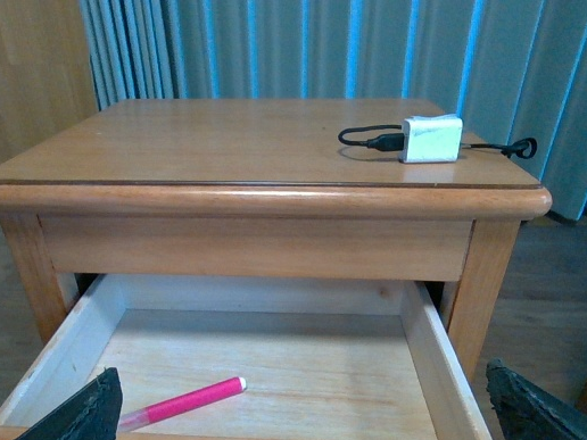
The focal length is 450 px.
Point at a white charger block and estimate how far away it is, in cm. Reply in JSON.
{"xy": [432, 137], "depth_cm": 38.4}
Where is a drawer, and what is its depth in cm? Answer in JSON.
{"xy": [356, 432], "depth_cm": 39.4}
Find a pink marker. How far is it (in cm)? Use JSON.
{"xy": [164, 409], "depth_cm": 40.8}
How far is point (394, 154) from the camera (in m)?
0.425
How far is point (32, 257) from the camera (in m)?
0.416
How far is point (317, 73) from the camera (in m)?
1.299
